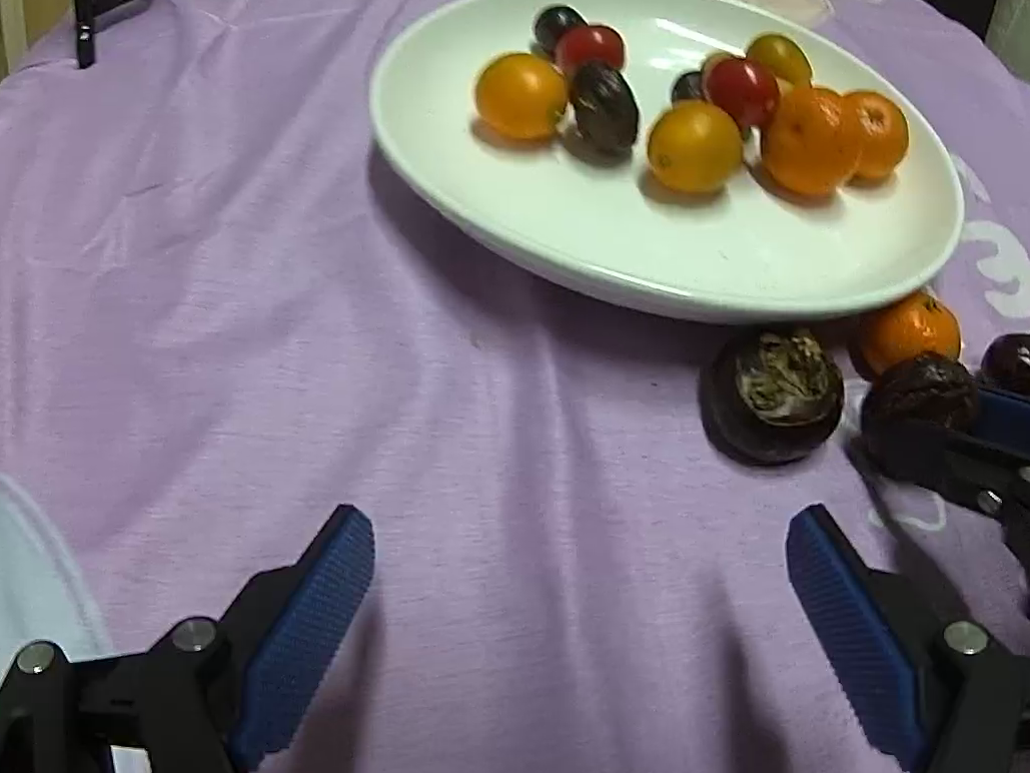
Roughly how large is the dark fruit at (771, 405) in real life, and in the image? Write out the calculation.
Physical size ≈ 3.9 cm
Edge pixels: (771, 328), (771, 465)
Apparent size = 465 − 328 = 137 px
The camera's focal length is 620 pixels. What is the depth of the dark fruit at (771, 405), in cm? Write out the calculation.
Depth = focal length × physical size / apparent size = 620 × 3.9 / 137 = 17.6 cm
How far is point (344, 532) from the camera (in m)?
0.104
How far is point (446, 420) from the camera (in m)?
0.171
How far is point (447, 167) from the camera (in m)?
0.224
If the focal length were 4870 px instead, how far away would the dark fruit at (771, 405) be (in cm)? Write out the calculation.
Depth = focal length × physical size / apparent size = 4870 × 3.9 / 137 = 138.6 cm
